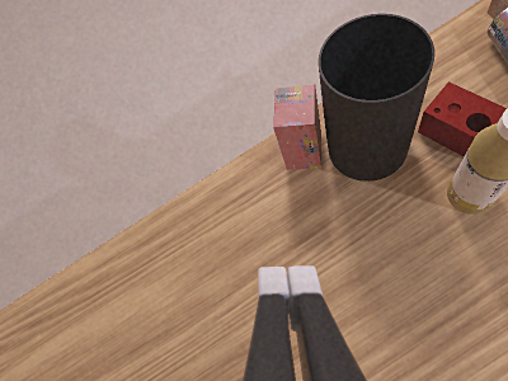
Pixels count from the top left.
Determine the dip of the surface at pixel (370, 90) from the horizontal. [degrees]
89 degrees
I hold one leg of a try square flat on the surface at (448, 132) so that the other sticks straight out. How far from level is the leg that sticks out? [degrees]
1 degree
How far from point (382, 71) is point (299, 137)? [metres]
0.12 m
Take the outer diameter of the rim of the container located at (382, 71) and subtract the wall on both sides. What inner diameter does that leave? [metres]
0.10 m
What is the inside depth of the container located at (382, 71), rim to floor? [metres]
0.16 m
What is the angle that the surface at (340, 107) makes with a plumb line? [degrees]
0 degrees
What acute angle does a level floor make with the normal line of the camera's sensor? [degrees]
62 degrees
